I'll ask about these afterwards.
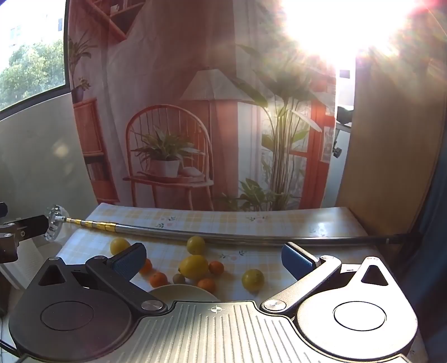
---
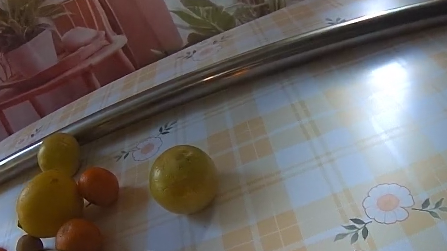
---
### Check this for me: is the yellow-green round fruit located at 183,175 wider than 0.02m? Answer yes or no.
yes

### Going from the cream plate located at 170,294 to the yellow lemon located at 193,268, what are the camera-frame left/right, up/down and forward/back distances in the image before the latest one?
0.047m to the right / 0.051m up / 0.029m forward

